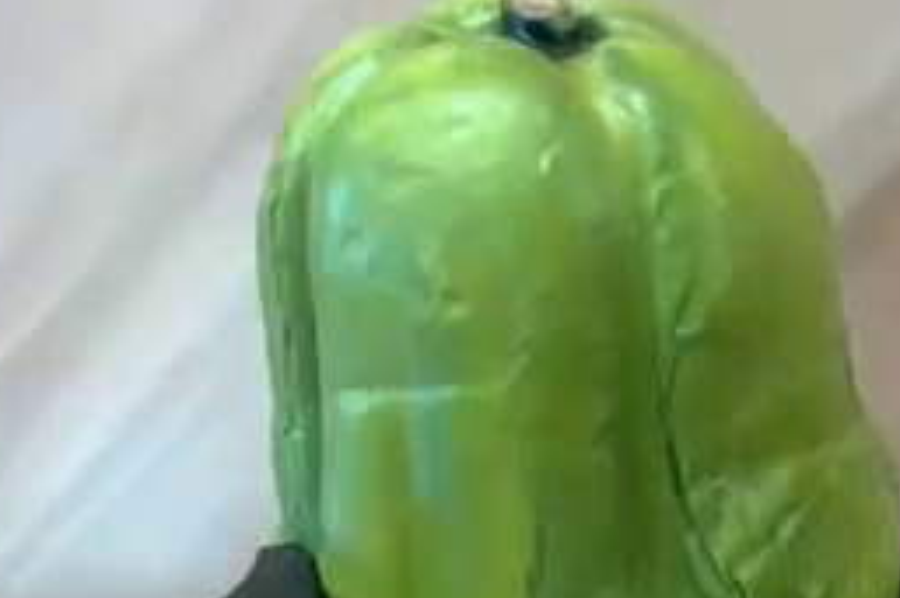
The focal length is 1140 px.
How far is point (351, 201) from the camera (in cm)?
8.4
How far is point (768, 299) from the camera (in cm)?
8.5
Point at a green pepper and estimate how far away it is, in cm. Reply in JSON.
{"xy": [579, 470], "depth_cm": 8.4}
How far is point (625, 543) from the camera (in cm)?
8.6
